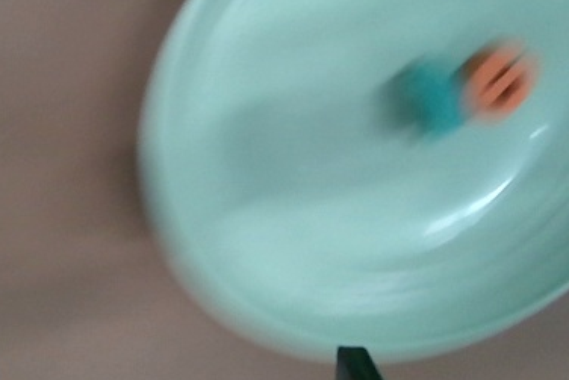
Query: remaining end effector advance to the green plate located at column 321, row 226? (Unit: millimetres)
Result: approximately 79mm
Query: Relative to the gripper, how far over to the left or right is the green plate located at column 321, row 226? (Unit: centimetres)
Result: 5.7cm right
